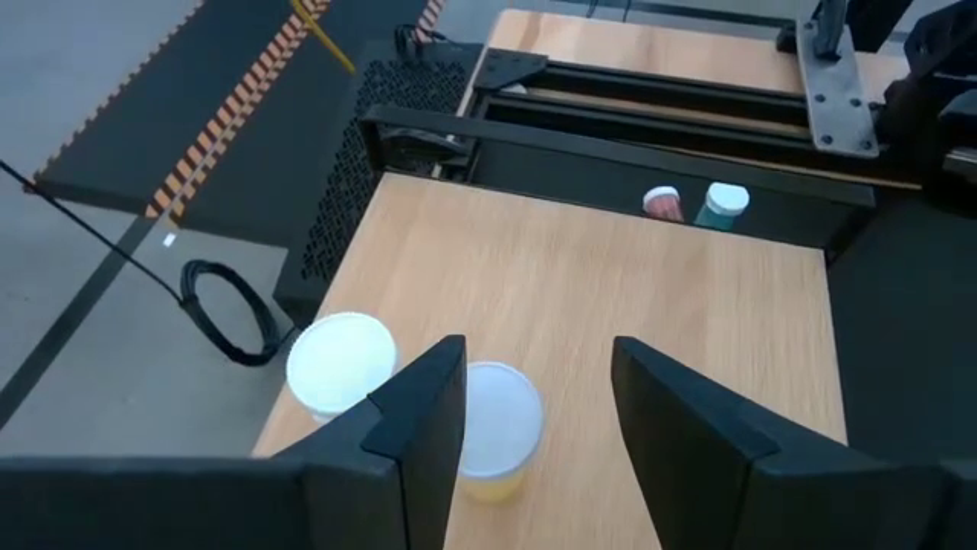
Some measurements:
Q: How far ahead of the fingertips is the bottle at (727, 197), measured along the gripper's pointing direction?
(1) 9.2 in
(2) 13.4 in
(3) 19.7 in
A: (1)
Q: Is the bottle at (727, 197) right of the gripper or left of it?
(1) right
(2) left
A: (1)
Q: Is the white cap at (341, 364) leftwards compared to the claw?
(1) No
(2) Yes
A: (2)
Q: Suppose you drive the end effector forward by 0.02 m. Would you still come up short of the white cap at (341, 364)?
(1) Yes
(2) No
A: (2)
